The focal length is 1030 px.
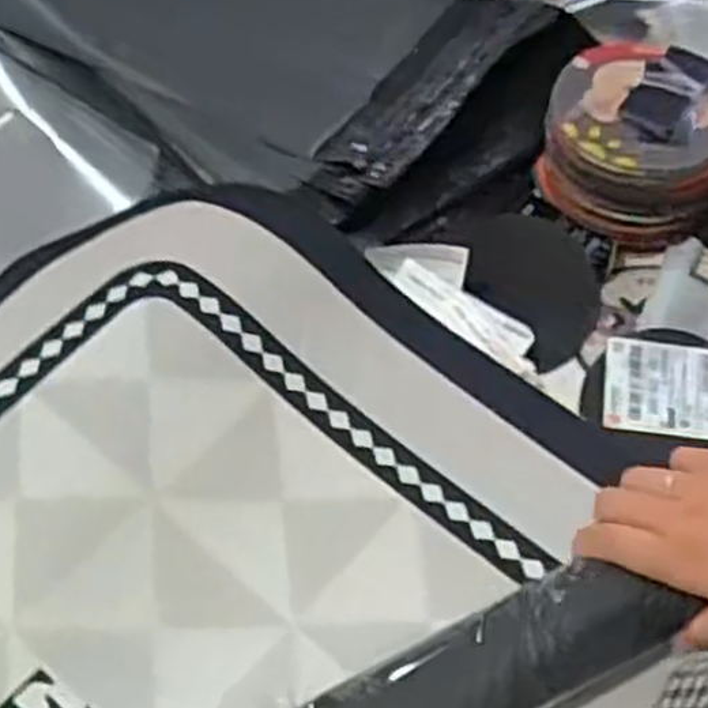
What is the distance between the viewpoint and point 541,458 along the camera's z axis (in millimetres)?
665

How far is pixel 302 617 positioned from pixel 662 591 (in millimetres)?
202

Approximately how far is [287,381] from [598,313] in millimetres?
281

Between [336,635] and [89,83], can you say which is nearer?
[336,635]

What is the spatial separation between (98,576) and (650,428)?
41.8 cm

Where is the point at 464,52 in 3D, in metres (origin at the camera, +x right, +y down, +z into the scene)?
(0.098, -0.265, 0.926)

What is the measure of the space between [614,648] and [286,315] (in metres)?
0.311

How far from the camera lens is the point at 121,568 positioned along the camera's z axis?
601 mm

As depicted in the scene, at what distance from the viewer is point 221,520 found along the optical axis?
24.54 inches

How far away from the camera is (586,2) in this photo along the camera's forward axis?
92.7 cm

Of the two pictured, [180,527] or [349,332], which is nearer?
[180,527]

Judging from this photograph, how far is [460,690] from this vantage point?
0.549 metres

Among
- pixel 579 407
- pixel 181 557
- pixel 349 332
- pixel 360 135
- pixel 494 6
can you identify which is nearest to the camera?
pixel 181 557

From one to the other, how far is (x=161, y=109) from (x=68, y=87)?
99 mm

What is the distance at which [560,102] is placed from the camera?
82.4 cm

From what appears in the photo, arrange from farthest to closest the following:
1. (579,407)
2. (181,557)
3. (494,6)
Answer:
(494,6) → (579,407) → (181,557)

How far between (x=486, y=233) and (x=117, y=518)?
379mm

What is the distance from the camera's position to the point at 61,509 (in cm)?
61.5

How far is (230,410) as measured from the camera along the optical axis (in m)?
0.657

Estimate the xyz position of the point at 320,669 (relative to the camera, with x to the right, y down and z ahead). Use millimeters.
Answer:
(-19, 180, 575)

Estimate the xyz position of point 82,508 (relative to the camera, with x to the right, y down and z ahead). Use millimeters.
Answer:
(-165, 94, 615)

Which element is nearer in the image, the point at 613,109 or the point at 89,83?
the point at 613,109

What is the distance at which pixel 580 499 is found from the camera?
64.1 centimetres
